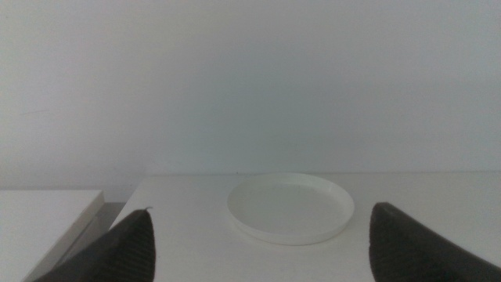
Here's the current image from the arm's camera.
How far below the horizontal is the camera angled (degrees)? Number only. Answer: 20
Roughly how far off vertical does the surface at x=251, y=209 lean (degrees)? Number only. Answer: 90
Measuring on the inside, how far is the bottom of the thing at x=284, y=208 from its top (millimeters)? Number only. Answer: 16
